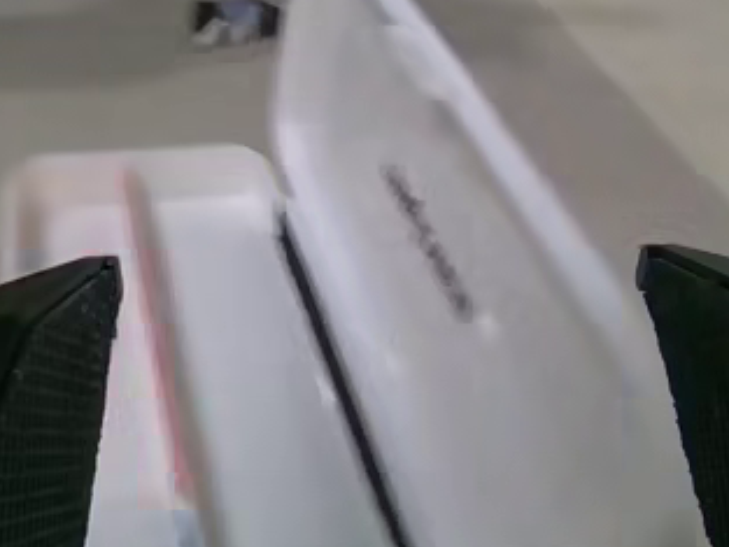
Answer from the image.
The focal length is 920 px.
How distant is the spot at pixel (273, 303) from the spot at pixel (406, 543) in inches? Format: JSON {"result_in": 3.3}
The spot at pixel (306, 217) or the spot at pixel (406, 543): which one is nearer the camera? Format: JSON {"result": "spot at pixel (406, 543)"}
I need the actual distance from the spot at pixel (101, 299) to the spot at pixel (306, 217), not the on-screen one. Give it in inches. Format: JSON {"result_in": 7.2}
